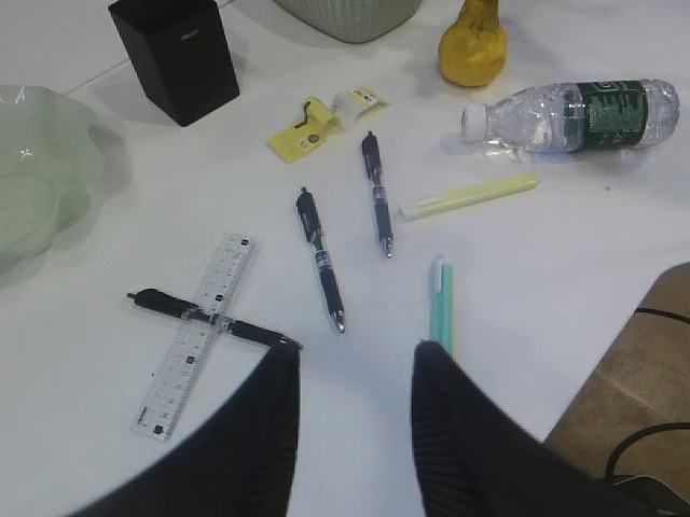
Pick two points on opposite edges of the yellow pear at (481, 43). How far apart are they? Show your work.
Actual span ≈ 6.4 cm
Edge pixels: (440, 43), (507, 43)
Apparent span = 507 - 440 = 67 px
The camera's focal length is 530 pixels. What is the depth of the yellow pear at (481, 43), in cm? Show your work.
Depth = focal length * actual span / apparent span = 530 * 6.4 / 67 = 50.6 cm
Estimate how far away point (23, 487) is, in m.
0.346
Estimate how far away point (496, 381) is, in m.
0.371
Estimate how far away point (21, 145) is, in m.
0.515
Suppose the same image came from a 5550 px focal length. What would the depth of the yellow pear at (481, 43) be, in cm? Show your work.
Depth = focal length * actual span / apparent span = 5550 * 6.4 / 67 = 530.1 cm
